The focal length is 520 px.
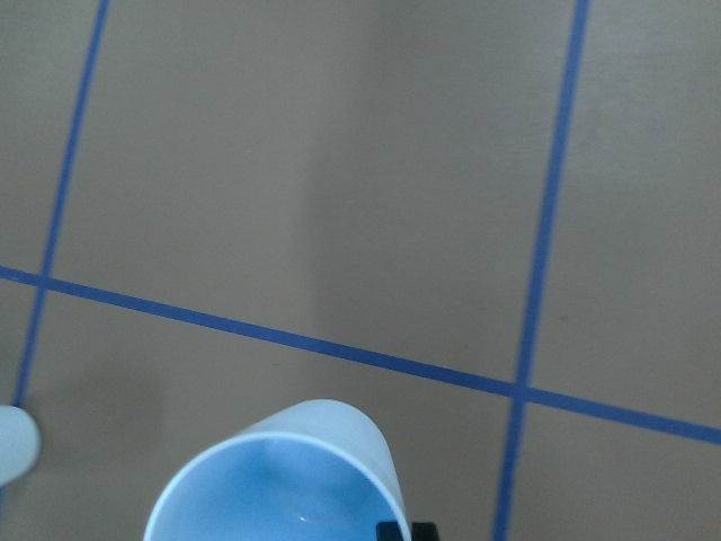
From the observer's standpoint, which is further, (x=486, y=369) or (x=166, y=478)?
(x=166, y=478)

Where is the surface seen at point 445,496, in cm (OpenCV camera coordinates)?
(5.9, 15.8, 36.0)

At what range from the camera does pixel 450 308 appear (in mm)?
372

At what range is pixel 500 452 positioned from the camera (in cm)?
35.6

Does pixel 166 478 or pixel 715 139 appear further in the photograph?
pixel 166 478

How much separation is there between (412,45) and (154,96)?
0.720ft

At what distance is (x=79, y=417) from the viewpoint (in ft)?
1.389

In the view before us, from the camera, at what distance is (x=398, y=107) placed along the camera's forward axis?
1.297 feet

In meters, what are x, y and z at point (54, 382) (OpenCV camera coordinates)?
(-0.255, 0.095, 0.431)

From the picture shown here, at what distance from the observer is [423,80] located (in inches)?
15.51

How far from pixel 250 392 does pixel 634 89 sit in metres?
0.354

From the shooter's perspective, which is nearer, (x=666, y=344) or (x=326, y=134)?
(x=666, y=344)

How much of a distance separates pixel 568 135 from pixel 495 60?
7.8 cm

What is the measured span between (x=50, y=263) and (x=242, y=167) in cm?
18.9

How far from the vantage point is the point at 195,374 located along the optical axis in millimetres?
406

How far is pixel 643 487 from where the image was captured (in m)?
0.336

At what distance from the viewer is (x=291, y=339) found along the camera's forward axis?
0.393 metres

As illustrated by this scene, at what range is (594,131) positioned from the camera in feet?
1.198

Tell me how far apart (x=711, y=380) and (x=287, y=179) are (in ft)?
1.068

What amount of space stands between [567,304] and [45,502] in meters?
0.437

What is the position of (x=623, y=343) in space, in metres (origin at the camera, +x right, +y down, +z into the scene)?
(0.176, 0.050, 0.347)
